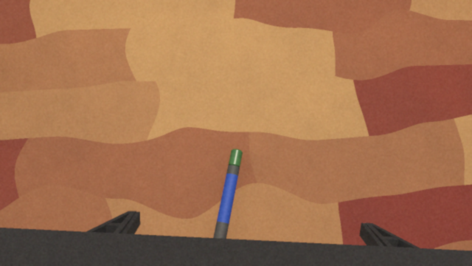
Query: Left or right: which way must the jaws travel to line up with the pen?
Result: Left.
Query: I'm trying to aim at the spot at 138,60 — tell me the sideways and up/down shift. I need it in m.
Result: Left by 0.088 m, up by 0.066 m.
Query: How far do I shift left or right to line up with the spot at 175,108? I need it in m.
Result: Left by 0.055 m.
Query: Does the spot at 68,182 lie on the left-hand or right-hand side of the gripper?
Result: Left.
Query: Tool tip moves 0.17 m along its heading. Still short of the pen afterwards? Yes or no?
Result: No.
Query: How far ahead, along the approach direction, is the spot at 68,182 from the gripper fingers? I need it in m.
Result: 0.103 m.
